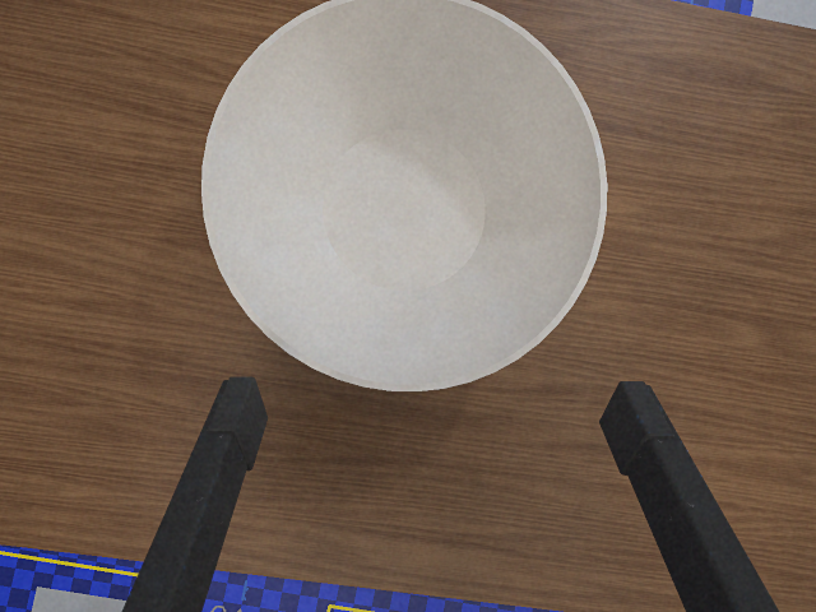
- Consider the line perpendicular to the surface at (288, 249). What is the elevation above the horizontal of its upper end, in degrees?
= 52
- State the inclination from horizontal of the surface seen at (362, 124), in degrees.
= 35
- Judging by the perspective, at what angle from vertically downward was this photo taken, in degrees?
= 4
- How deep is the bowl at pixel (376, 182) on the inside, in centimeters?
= 3.2
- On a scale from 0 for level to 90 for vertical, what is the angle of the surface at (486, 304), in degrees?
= 39
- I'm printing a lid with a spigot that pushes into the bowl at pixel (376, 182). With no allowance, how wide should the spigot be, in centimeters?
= 14.5
